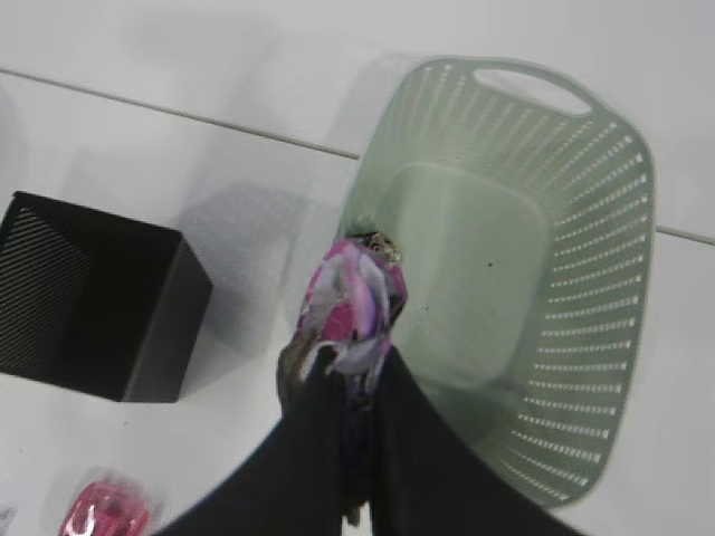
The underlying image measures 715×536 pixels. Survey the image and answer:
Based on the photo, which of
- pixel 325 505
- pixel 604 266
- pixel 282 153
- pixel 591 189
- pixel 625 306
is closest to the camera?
pixel 325 505

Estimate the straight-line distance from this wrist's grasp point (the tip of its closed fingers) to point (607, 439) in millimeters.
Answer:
180

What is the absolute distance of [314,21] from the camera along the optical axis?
1.308 ft

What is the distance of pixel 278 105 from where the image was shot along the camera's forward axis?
1.233 ft

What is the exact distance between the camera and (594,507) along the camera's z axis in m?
0.325

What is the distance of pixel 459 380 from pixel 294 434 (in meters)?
0.267

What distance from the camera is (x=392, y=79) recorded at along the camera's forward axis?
1.286 ft

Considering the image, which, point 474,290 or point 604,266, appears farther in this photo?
point 474,290

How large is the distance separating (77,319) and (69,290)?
0.071 feet

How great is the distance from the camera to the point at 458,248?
35.8 centimetres

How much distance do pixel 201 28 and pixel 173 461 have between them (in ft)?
0.932

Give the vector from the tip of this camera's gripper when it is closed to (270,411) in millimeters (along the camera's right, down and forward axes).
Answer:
(-50, 70, 197)

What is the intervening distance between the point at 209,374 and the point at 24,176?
6.68 inches

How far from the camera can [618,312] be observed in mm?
281

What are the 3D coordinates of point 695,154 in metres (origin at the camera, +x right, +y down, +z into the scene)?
(0.243, -0.067, 0.399)

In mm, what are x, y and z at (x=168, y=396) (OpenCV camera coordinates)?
(-100, 79, 290)

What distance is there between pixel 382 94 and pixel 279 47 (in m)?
0.080

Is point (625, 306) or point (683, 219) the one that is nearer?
point (625, 306)

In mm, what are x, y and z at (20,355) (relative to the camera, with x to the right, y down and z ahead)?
(-160, 52, 262)

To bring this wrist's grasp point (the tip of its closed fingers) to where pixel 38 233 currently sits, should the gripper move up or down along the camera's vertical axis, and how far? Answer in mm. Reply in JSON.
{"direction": "up", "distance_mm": 31}

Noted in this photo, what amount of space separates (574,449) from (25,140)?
0.365m

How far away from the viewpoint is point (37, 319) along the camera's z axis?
271 millimetres

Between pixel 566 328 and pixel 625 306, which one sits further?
pixel 566 328

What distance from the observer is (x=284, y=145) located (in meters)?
0.367

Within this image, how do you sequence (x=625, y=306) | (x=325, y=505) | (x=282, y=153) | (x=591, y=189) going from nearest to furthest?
1. (x=325, y=505)
2. (x=625, y=306)
3. (x=591, y=189)
4. (x=282, y=153)

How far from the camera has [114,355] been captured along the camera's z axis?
310 millimetres

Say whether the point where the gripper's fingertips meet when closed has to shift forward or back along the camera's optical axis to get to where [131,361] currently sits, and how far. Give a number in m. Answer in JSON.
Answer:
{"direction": "forward", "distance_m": 0.096}
